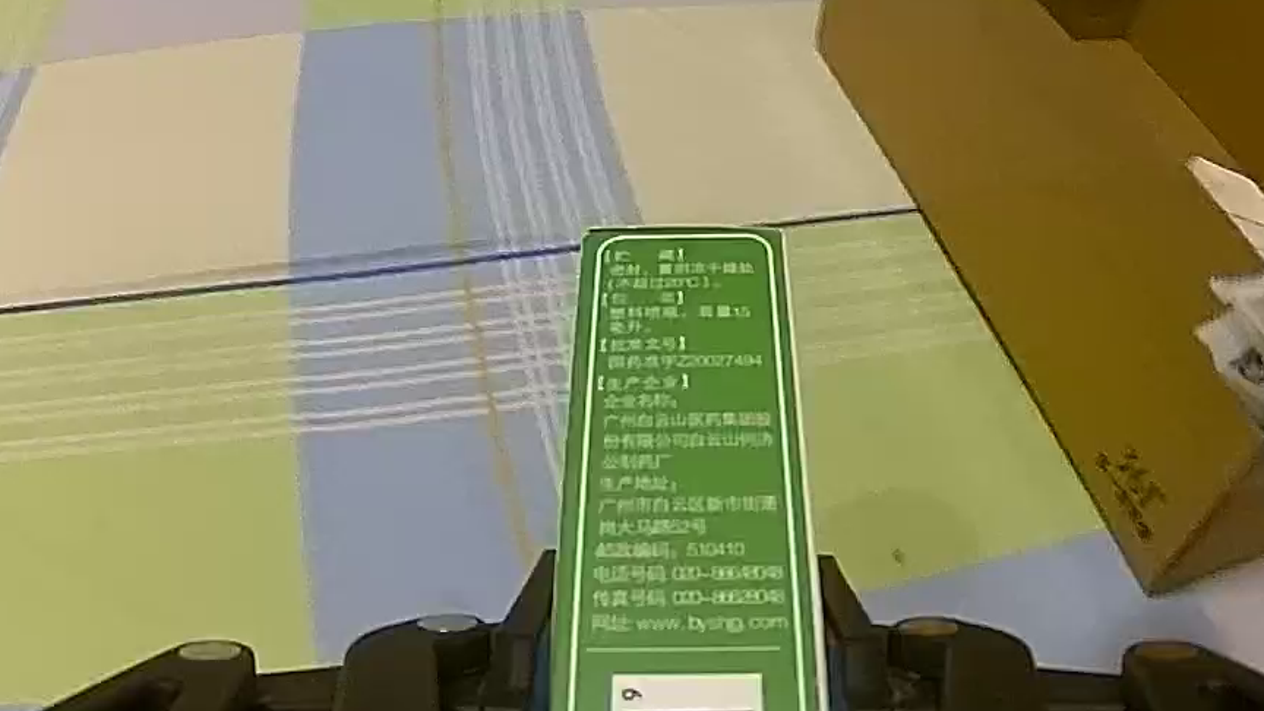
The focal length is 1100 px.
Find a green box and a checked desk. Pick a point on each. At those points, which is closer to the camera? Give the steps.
Green box: at (686, 498), depth ≈ 12.6 cm
Checked desk: at (138, 205), depth ≈ 42.8 cm
Compare the depths: 12.6 < 42.8
Closer: green box
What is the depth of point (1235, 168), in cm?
54.8
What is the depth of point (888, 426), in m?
0.40
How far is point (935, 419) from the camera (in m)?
0.41
